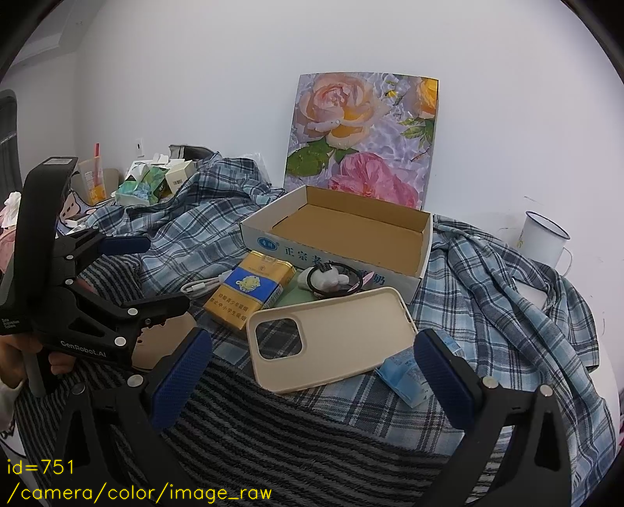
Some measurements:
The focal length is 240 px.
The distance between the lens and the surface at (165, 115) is 65.7 centimeters.
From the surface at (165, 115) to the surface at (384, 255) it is 90.6 centimeters.
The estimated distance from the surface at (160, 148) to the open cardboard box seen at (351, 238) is 87.3 centimeters.
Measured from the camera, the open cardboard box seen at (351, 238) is 36.1 centimeters away.
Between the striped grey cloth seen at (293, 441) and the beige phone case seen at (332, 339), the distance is 9.3 centimeters.
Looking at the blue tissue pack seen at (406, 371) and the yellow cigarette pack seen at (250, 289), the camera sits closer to the blue tissue pack.
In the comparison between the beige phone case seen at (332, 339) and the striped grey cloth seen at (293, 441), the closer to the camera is the striped grey cloth.
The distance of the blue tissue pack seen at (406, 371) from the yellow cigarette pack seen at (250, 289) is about 15.5 centimeters.
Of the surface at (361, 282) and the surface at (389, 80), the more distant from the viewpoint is the surface at (389, 80).
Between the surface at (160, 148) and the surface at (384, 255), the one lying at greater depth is the surface at (160, 148).
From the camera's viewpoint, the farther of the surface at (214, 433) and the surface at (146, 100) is the surface at (146, 100).
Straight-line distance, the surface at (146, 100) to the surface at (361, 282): 110.9 centimeters.
